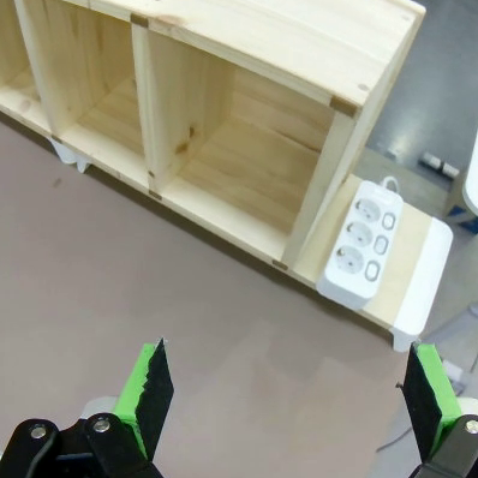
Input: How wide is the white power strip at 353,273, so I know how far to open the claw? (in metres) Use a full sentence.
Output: The white power strip at 353,273 is approximately 0.070 m in width.
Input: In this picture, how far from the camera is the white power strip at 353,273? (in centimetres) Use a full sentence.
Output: In this image, the depth of the white power strip at 353,273 is roughly 52.4 cm.
